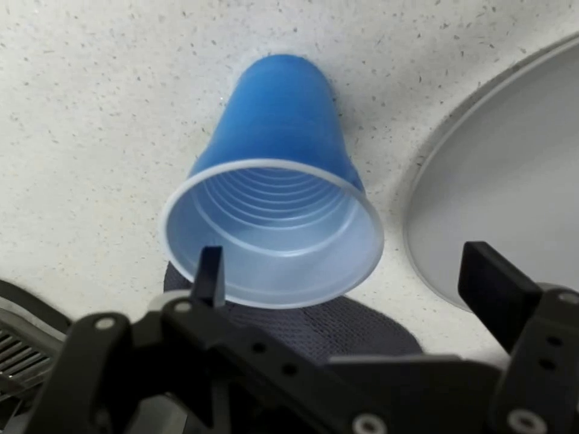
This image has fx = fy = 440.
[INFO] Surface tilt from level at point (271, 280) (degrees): 82
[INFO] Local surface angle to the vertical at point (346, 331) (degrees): 37
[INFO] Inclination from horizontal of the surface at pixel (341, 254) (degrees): 83
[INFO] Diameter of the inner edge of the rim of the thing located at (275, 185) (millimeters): 85
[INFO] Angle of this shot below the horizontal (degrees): 46
